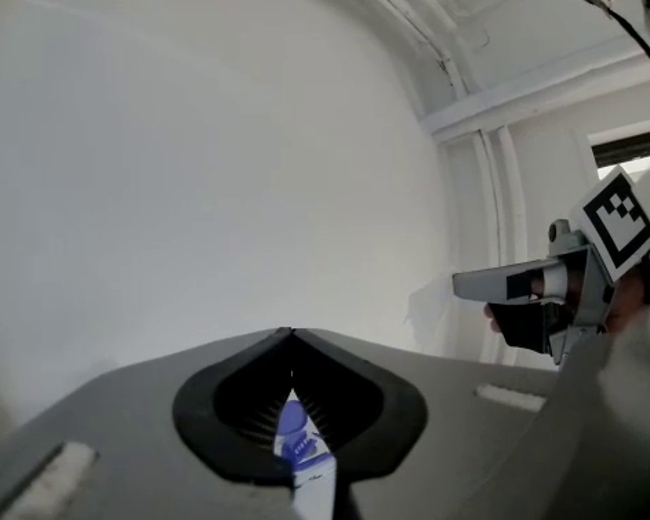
Tell me the distance between the camera and the spot at (x=239, y=93).
A. 59 millimetres
B. 498 millimetres
C. 244 millimetres
D. 120 millimetres
B. 498 millimetres
What is the distance between the camera and the spot at (x=105, y=192)?
A. 312 millimetres
B. 714 millimetres
C. 472 millimetres
A. 312 millimetres
Determine whether the spot at (x=272, y=155) is positioned farther from the camera than the spot at (x=355, y=133).
A. No
B. Yes
A. No
Estimate the camera's range to the spot at (x=300, y=266).
A. 1341 millimetres
B. 672 millimetres
C. 168 millimetres
D. 336 millimetres
B. 672 millimetres
